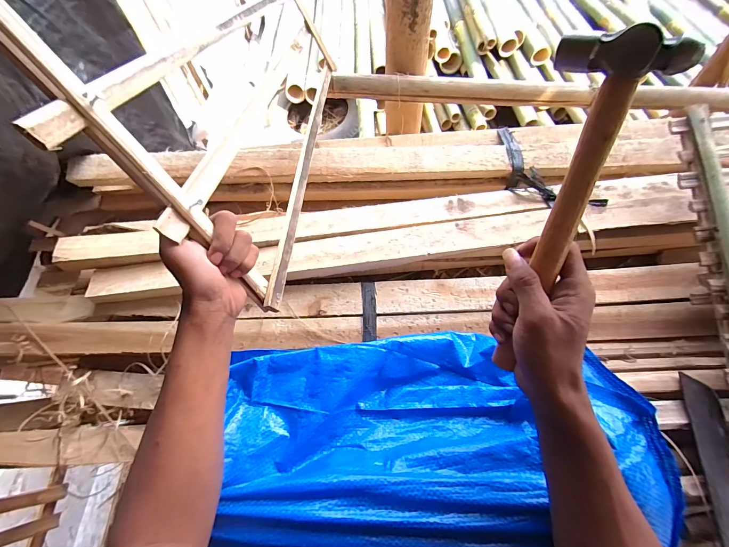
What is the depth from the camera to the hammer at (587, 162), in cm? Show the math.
Opposite edges: (701, 41), (541, 284)
Actual span parallel to the image plane ≈ 23.0 cm
Span in the image = √((701 - 541)² + (284 - 41)²) = 291 px
Focal length ≈ 320 px
Distance = focal length · actual span / span in the image = 320 · 23.0 / 291 = 25.3 cm
